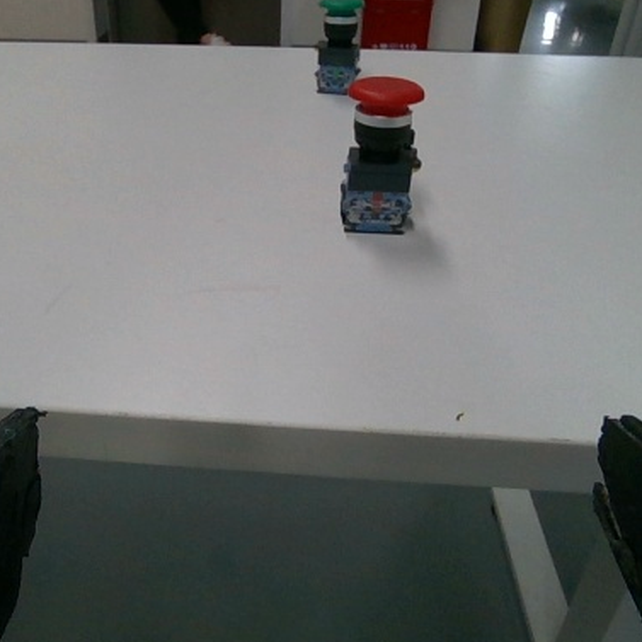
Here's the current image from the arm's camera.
- Is the arm lined up on the red button @ 382,157, give or take 2 in? (yes/no)
= no
- Along the gripper's pointing direction, would the red button @ 382,157 lie beyond a 4.4 in advance? (yes/no)
= yes
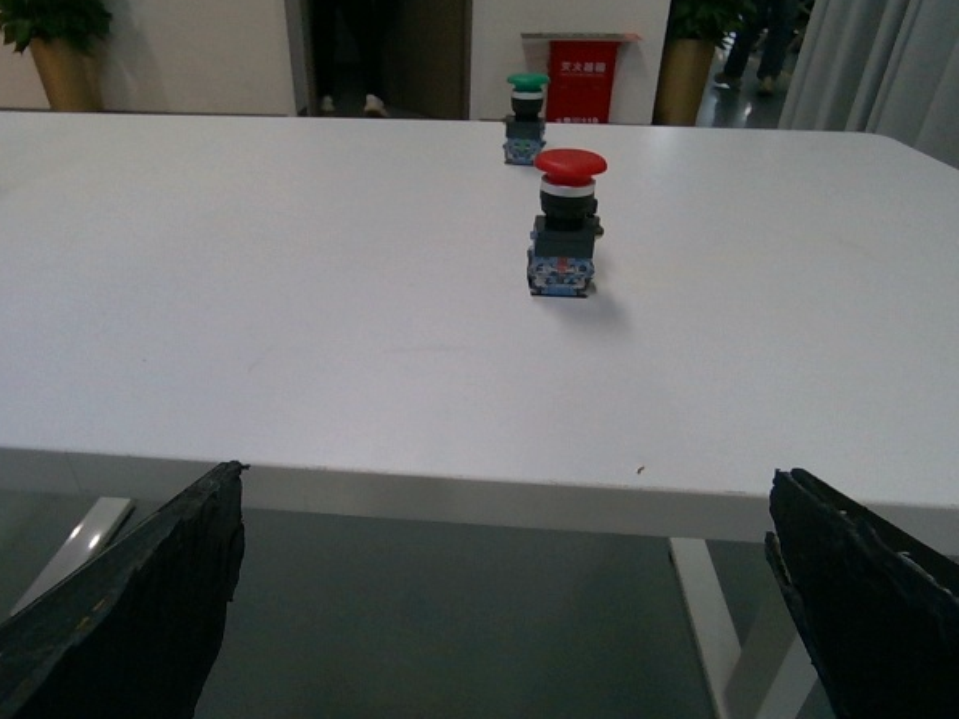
- Along the gripper's pointing direction, would the red-capped button @ 564,223 lie beyond a 21 in advance? (yes/no)
= no
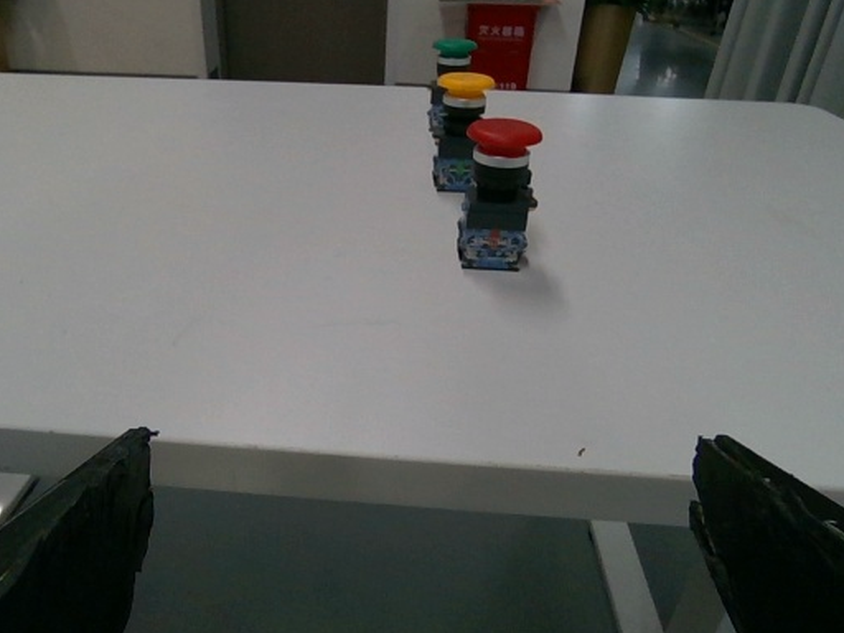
- Along the gripper's pointing direction, would the red-capped button @ 497,200 lie beyond a 4 in advance? (yes/no)
= yes
